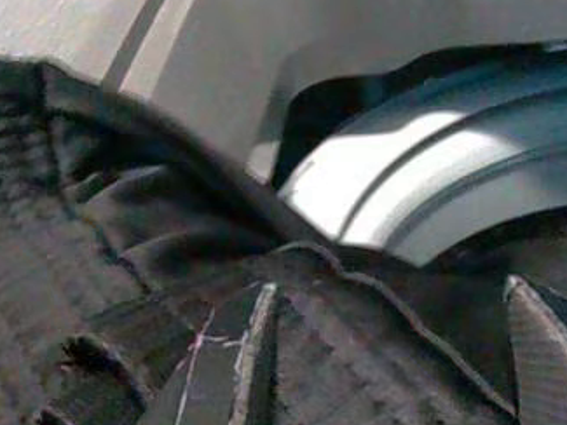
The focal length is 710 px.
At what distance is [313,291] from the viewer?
0.415 feet

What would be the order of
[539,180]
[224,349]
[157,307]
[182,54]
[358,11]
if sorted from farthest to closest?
[539,180] → [358,11] → [182,54] → [157,307] → [224,349]

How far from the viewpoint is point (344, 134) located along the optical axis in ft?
1.348

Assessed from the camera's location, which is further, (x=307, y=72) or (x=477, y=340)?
(x=307, y=72)

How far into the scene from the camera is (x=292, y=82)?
370mm

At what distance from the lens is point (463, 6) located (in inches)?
14.23

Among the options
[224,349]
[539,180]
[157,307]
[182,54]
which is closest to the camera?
[224,349]

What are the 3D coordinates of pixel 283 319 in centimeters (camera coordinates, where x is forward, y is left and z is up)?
(11.8, 0.0, -1.8)

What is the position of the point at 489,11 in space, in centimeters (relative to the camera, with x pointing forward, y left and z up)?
(36.2, -10.6, 10.4)

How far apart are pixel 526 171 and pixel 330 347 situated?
1.244 feet

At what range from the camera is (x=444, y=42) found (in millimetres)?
378

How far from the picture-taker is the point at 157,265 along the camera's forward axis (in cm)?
14.4

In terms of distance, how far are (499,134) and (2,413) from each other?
386mm

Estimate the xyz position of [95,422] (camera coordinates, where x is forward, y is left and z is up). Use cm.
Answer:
(10.5, 2.8, -3.1)

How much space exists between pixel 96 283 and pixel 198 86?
0.165 metres

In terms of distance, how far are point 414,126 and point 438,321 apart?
30.1cm

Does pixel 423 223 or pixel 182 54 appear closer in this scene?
pixel 182 54

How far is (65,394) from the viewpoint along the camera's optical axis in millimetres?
112

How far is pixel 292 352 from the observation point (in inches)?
4.44

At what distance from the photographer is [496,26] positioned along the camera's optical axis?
1.210ft

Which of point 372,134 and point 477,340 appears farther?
point 372,134

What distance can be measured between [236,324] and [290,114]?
290mm

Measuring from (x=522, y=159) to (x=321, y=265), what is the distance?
34.9 centimetres
